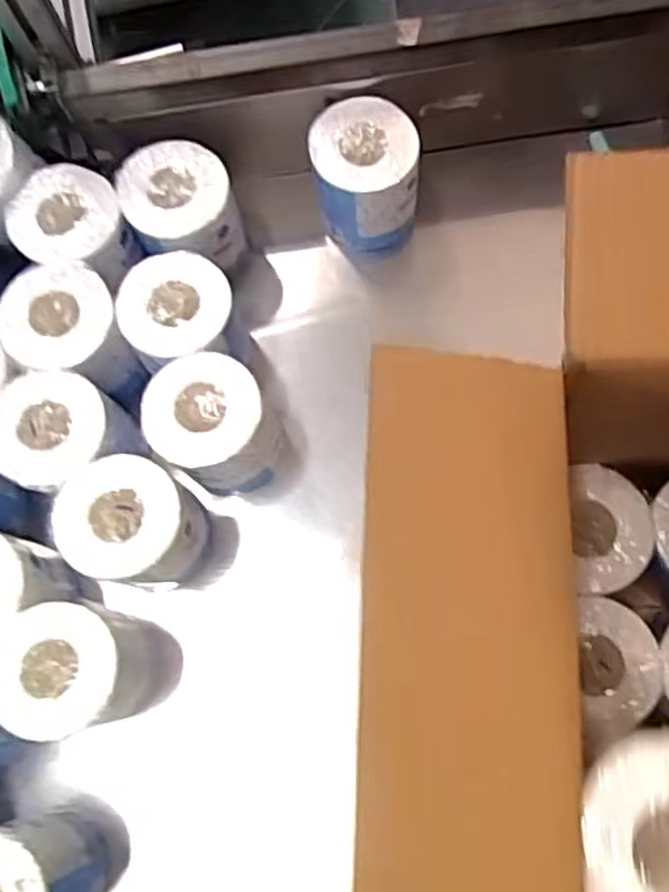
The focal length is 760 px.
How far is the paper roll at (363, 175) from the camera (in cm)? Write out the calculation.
Edge pixels: (363, 95), (363, 254)
Physical size ≈ 15.4 cm
Apparent size = 254 - 95 = 159 px
Distance = focal length * physical size / apparent size = 760 * 15.4 / 159 = 73.6 cm
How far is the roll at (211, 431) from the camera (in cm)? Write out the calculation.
Edge pixels: (139, 422), (280, 422)
Physical size ≈ 12.3 cm
Apparent size = 280 - 139 = 141 px
Distance = focal length * physical size / apparent size = 760 * 12.3 / 141 = 66.3 cm
